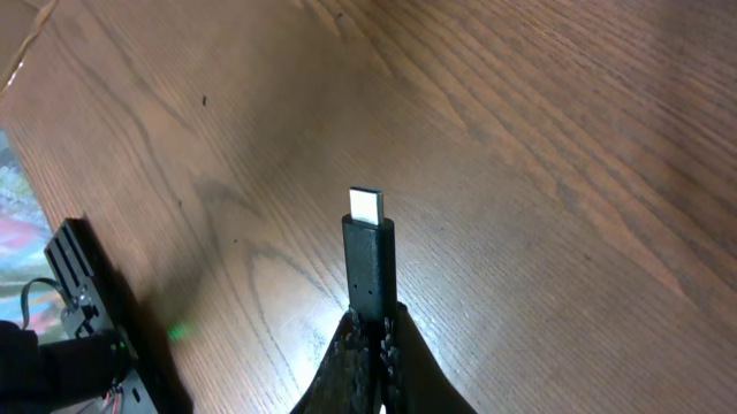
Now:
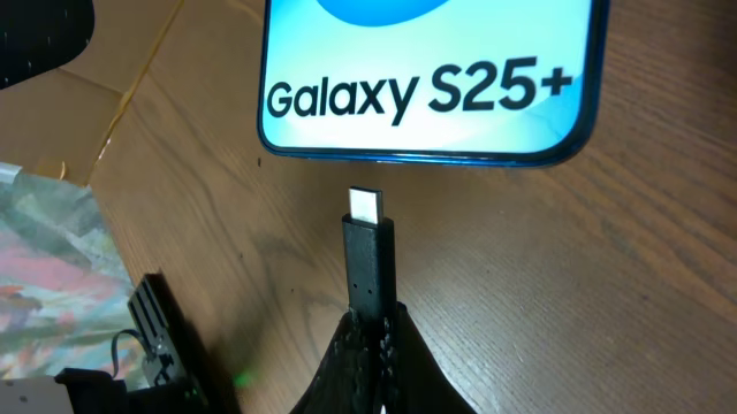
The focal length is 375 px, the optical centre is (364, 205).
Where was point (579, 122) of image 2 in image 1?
moved
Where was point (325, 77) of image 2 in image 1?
moved
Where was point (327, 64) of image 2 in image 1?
moved
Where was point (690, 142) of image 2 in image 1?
[647, 109]
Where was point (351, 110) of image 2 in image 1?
moved
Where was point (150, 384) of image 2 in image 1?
[69, 336]
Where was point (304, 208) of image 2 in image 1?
[253, 154]
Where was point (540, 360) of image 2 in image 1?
[485, 316]
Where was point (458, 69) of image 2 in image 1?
moved
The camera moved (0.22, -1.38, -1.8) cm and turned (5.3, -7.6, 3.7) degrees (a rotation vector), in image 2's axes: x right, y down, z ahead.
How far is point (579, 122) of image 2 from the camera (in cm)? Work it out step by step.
Match in image 1: it moved, so can't triangulate
Estimated depth ≈ 5.9 cm
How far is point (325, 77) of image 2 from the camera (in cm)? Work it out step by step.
Match in image 1: it moved, so can't triangulate
Estimated depth ≈ 8.3 cm
